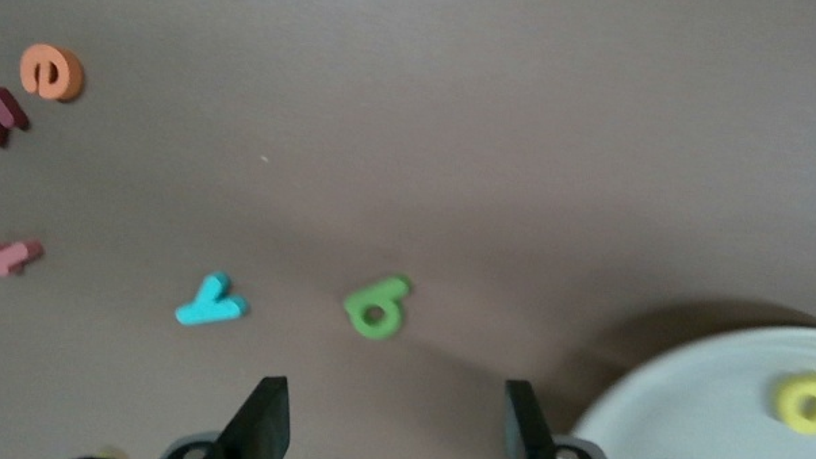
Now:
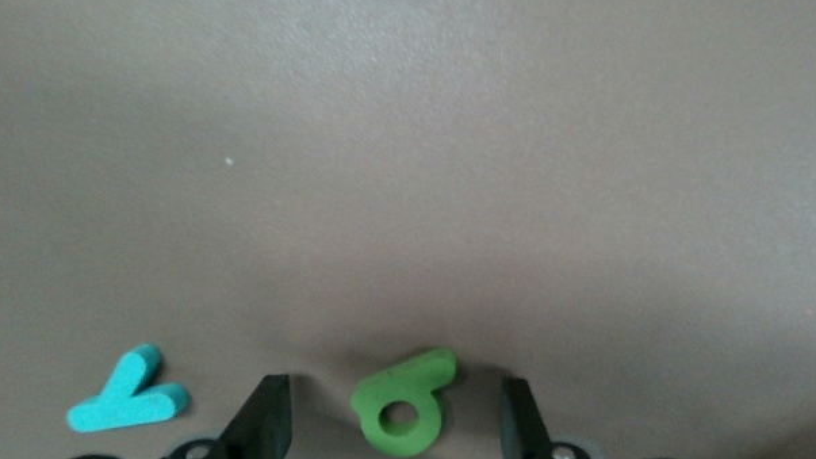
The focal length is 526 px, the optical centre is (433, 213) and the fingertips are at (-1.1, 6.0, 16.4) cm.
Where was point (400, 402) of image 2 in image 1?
[375, 306]
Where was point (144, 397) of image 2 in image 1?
[220, 303]
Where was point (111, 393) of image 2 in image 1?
[200, 301]
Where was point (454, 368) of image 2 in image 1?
[408, 288]
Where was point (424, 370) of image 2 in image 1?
[389, 288]
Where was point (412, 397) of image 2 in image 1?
[382, 303]
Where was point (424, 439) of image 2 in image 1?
[390, 328]
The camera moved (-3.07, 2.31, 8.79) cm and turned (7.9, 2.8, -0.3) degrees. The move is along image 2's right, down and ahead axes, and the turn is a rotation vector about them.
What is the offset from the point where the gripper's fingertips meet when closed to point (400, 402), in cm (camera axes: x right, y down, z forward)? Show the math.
In image 1: (375, 306)
Lens distortion: small
With the camera's turn undone = (375, 306) rotated by (-7.9, -2.8, 0.3) degrees = (346, 384)
Disparity in x = 346 - 400 = -54 px
Pixels from centre = 346 - 433 = -87 px
Depth = (focal length · move right - pixels from centre · move ahead) / disparity = (526 · (-3.07) - (-87) · 8.79) / (-54) = (-1614.82 - (-764.73)) / (-54) = -850.09 / (-54) = 15.7 cm
Right of the camera = (x - centre x) · depth / focal length = (400 - 433) · 15.7 / 526 = -1.0 cm
Down from the camera = (y - centre y) · depth / focal length = (402 - 213) · 15.7 / 526 = 5.6 cm
Offset = (right, down, depth) - fingertips = (-1.0, 5.6, 15.7) - (-1.1, 6.0, 16.4) = (0.1, -0.4, -0.7) cm
If I closed now, would that point be between the fingertips? yes
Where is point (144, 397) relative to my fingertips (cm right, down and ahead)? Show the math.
In image 1: (220, 303)
Lens distortion: small
With the camera's turn undone = (220, 303) rotated by (-7.9, -2.8, 0.3) degrees = (181, 382)
Disparity in x = 181 - 144 = 37 px
Pixels from centre = 181 - 433 = -252 px
Depth = (focal length · move right - pixels from centre · move ahead) / disparity = (526 · (-3.07) - (-252) · 8.79) / 37 = (-1614.82 - (-2215.08)) / 37 = 600.26 / 37 = 16.2 cm
Right of the camera ≈ -9.0 cm
Down from the camera ≈ 5.8 cm
Offset = (right, down, depth) - fingertips = (-9.0, 5.8, 16.2) - (-1.1, 6.0, 16.4) = (-7.9, -0.2, -0.2) cm
If I closed now, would that point be between the fingertips? no
